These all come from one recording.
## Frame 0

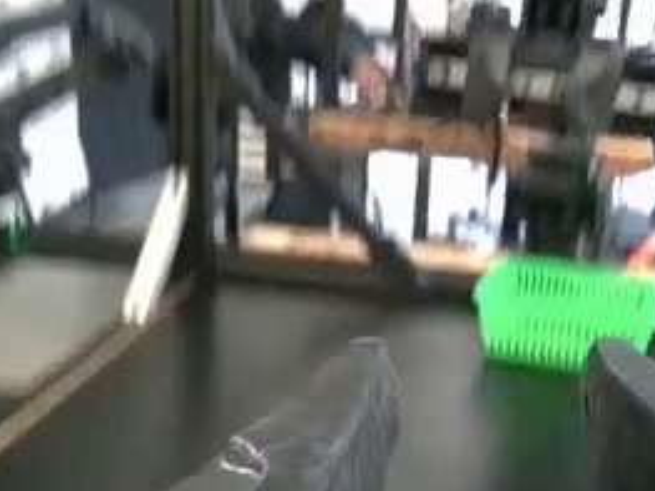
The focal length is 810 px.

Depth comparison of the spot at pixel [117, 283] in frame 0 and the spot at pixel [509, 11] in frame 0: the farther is the spot at pixel [117, 283] in frame 0.
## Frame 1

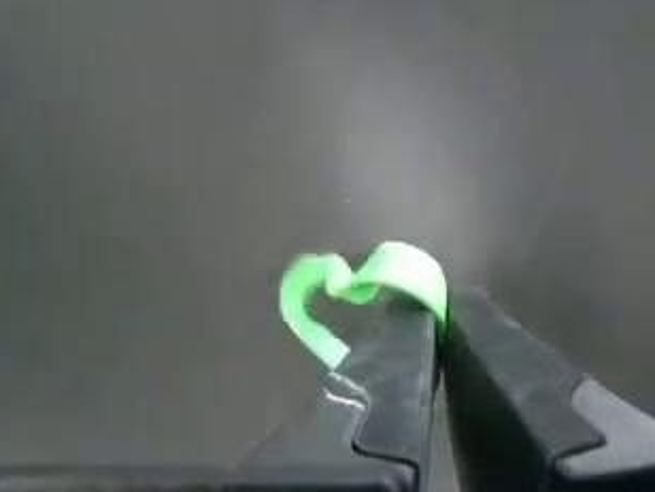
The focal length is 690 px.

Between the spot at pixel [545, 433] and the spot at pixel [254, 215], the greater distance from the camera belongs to the spot at pixel [254, 215].
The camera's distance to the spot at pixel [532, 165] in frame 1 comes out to 16.9 cm.
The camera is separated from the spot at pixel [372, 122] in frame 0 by 188.4 cm.
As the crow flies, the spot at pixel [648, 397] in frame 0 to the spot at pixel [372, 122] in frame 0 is 182.9 cm.
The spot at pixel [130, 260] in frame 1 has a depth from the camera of 20.1 cm.
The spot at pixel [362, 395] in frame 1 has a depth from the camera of 7.0 cm.
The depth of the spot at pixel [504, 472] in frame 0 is 50.9 cm.
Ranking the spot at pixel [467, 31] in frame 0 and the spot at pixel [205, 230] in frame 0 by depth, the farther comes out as the spot at pixel [205, 230] in frame 0.
